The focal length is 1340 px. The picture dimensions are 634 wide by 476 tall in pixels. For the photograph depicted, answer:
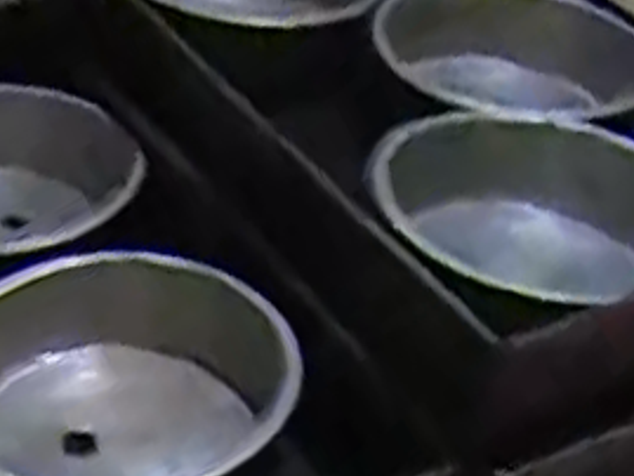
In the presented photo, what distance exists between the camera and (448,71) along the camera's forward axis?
80.7 centimetres

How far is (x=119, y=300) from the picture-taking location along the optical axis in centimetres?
65.4

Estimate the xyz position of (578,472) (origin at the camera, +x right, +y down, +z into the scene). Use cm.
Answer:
(11.0, 9.9, 55.6)

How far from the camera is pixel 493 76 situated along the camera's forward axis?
0.83 meters

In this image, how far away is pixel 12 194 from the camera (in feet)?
2.49

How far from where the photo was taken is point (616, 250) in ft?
2.21

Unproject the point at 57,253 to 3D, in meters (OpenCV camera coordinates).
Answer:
(-0.121, 0.008, 0.644)

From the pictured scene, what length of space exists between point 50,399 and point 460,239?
8.35 inches

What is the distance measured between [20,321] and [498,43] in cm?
35.3

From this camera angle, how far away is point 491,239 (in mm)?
666

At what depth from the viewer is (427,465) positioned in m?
0.52

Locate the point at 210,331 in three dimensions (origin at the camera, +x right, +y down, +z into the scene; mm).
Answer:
(-53, 47, 684)

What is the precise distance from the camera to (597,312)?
1.745 ft

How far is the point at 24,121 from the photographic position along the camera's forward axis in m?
0.81
